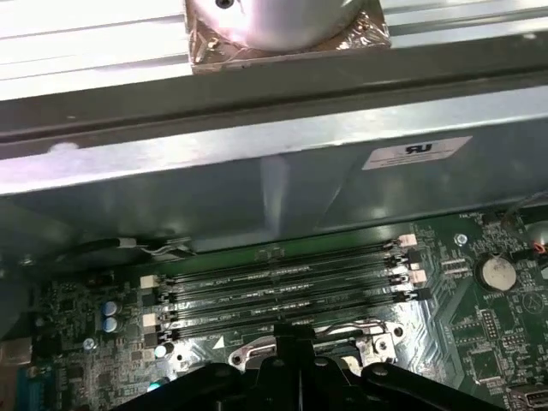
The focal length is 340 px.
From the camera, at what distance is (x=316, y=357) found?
11.8 centimetres

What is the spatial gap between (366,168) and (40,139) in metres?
0.091

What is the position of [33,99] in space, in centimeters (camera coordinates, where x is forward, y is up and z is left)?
(6.4, 2.1, 4.6)

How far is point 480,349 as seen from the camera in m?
0.196

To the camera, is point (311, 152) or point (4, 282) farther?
point (4, 282)

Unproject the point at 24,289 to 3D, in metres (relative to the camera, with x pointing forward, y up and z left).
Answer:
(0.159, -0.038, 0.118)

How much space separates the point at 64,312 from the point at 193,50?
0.208 metres

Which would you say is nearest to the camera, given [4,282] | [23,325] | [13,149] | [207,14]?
[13,149]

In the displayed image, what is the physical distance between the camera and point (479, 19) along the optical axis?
0.926 ft

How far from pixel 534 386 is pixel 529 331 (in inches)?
1.16

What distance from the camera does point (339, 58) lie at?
6.6cm

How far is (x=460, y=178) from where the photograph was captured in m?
0.144

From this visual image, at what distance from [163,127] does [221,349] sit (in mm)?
163

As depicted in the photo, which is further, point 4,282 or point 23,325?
point 23,325

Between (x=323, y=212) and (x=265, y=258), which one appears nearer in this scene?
(x=323, y=212)

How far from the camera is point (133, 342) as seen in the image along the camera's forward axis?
19.6cm

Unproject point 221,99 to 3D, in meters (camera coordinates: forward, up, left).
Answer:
(0.064, 0.021, 0.010)

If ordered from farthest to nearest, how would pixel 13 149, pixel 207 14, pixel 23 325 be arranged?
pixel 207 14 > pixel 23 325 > pixel 13 149

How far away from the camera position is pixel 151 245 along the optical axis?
0.594 ft

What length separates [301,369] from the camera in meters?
0.111

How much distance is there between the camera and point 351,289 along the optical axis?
20.3 cm

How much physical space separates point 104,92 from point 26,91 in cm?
26.7
